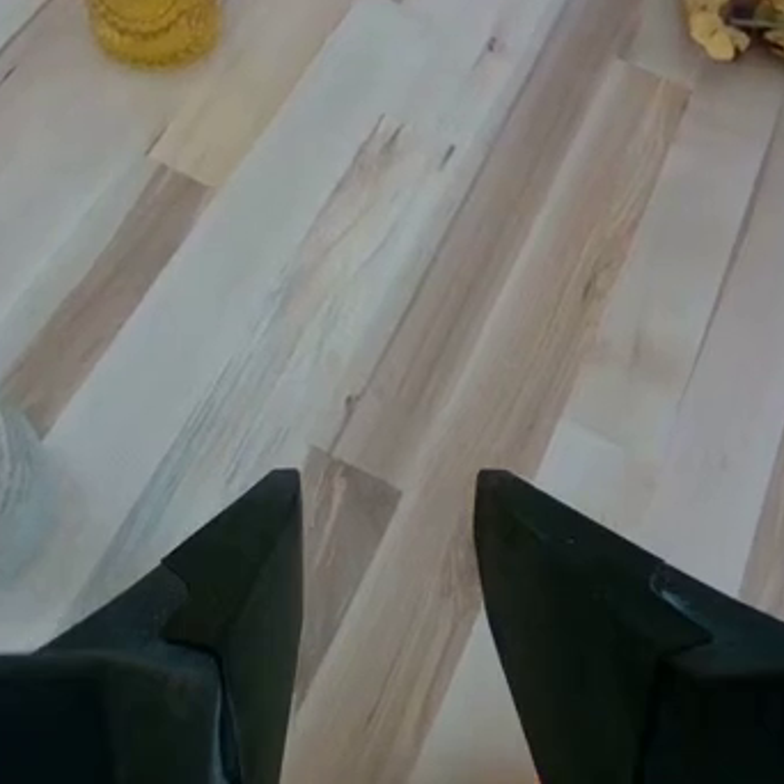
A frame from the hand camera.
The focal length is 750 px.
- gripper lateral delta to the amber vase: Left 99 mm
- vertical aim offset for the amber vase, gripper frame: Up 94 mm
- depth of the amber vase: 333 mm
